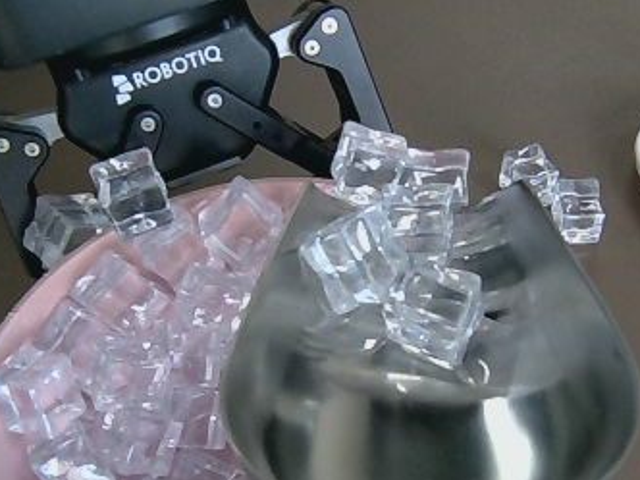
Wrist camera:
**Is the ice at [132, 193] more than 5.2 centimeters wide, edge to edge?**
no

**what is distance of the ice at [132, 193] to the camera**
30.4 centimeters

